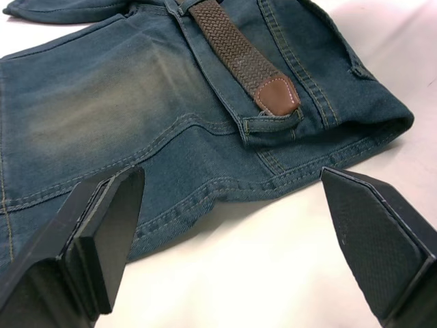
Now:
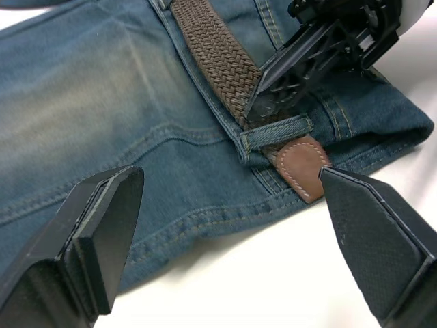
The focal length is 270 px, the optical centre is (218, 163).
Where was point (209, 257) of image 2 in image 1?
[229, 219]
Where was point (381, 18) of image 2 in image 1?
moved
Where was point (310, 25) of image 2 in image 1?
moved
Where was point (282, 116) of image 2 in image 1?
moved
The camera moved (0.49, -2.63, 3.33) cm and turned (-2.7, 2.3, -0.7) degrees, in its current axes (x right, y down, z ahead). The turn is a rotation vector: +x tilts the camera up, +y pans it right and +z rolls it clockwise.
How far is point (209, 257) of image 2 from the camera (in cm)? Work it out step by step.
In image 1: (229, 219)
Lens distortion: small
Without the rotation = (229, 219) rotated by (2.7, -2.3, 0.7) degrees = (218, 206)
Disparity in y = 206 - 257 = -51 px
Pixels from centre = 206 - 163 = 43 px
Depth = (focal length · move down - pixels from centre · move ahead) / disparity = (270 · (-2.63) - 43 · 3.33) / (-51) = (-710.1 - 143.19) / (-51) = -853.29 / (-51) = 16.7 cm
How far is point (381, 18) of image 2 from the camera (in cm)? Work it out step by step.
In image 1: it moved, so can't triangulate
Estimated depth ≈ 14.8 cm
